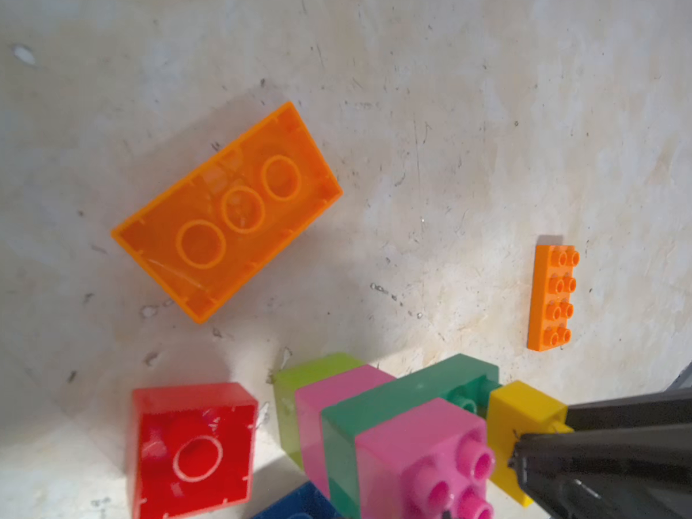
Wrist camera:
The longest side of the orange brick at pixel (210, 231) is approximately 61 millimetres.
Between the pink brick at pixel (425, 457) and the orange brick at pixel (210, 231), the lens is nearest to the pink brick.
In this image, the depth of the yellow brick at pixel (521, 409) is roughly 117 millimetres.
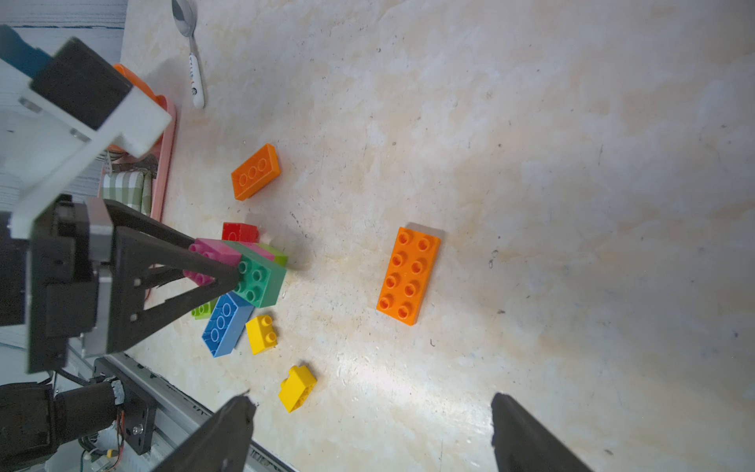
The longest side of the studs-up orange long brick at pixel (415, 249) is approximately 62 millimetres.
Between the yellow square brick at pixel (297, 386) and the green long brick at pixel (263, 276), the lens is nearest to the green long brick.
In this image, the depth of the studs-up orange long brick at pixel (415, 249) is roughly 193 millimetres.
